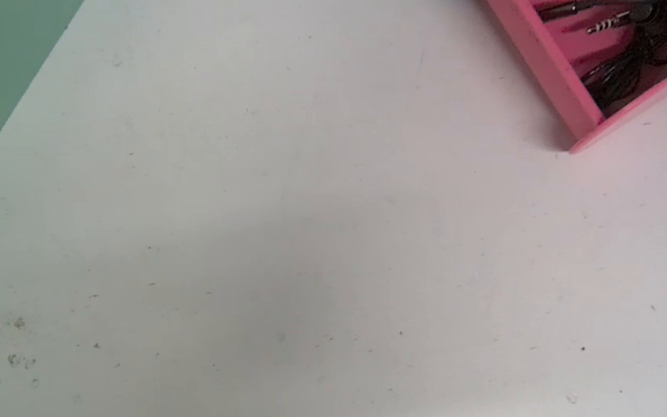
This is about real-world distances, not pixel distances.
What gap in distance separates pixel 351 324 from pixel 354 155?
0.248 feet

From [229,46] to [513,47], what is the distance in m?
0.141

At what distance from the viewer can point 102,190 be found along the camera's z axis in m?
0.255

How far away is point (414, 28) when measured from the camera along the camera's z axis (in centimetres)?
27.9

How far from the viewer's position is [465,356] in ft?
0.742

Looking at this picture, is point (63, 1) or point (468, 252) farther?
point (63, 1)

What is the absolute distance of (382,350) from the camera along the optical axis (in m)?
0.228

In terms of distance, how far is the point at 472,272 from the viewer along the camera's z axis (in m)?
0.238

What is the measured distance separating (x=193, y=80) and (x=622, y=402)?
0.242m

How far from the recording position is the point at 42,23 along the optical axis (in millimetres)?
268

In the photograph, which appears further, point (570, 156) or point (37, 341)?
point (570, 156)

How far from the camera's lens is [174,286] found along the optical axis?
23.9 cm

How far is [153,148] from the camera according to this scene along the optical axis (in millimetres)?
261

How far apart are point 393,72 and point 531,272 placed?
0.112 meters

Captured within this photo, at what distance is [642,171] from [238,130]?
0.193 metres

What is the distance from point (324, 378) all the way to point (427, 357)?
46mm

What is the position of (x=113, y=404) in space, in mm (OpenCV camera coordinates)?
(-93, 79, 223)

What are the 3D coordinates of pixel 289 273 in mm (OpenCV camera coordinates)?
(-19, 28, 240)

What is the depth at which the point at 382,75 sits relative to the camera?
0.888ft

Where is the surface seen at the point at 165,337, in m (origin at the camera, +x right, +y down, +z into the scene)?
(-0.073, 0.053, 0.232)

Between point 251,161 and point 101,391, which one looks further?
point 251,161
